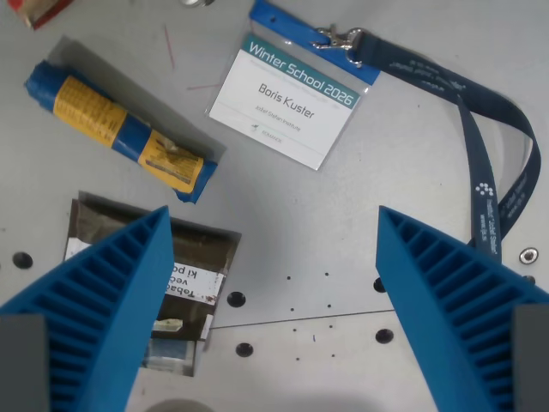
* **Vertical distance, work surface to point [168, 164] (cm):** 3.2
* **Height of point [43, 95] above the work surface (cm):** 3.4
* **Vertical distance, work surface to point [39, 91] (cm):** 3.4
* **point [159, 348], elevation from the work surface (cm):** 2.4
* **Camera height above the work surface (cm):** 41.7
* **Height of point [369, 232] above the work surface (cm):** 0.0
